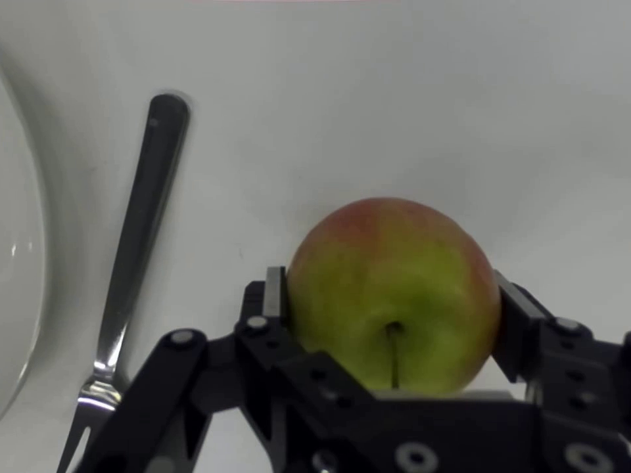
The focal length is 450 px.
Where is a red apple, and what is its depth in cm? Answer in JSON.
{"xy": [394, 276], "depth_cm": 12.9}
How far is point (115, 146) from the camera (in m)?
0.178
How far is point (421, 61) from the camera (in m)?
0.163
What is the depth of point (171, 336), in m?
0.118
